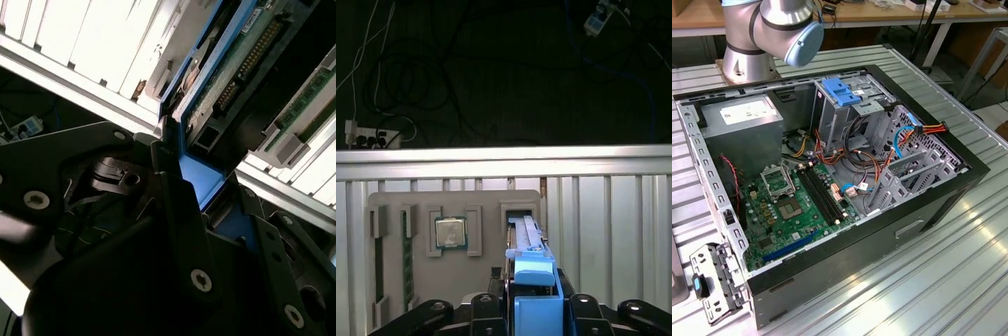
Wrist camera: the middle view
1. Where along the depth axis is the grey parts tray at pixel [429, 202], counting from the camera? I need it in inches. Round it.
13 inches
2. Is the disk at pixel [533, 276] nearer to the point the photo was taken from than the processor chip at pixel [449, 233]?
yes
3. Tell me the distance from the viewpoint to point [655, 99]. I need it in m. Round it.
1.18 metres
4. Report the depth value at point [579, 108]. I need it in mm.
1181 millimetres
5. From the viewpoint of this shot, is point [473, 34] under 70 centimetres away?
no
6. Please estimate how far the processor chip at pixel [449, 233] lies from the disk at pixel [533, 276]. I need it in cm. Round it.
21 centimetres
